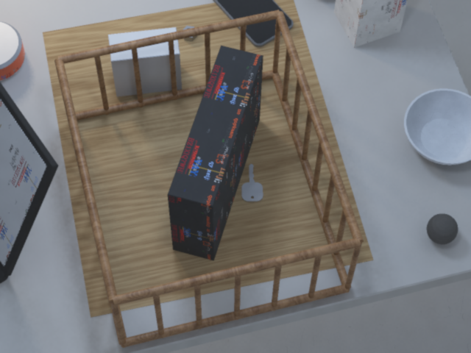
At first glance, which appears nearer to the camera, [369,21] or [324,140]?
[324,140]

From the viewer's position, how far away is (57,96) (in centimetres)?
151.4

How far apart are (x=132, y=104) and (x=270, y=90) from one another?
193 millimetres

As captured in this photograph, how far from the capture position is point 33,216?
51.09 inches

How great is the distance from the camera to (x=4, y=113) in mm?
1287

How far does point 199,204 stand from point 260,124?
0.861 ft

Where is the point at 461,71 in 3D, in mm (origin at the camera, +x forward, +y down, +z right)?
(2365, -227, 487)

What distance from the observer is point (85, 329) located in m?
1.354

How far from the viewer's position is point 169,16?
1.581 metres

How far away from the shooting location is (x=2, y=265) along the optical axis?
4.506ft

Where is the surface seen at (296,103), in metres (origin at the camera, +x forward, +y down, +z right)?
(1.417, -0.095, 0.079)

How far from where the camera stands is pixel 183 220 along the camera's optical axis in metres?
1.317

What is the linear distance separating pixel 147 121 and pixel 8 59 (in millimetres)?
209

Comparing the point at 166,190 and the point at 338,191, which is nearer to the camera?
the point at 338,191

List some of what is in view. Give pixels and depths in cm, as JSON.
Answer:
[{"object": "ball", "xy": [442, 229], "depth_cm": 138.2}, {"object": "bowl", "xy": [440, 126], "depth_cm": 149.3}]

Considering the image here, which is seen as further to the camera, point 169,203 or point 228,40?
point 228,40

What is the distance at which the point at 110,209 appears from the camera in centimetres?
143.2

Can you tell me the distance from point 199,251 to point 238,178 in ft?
0.370
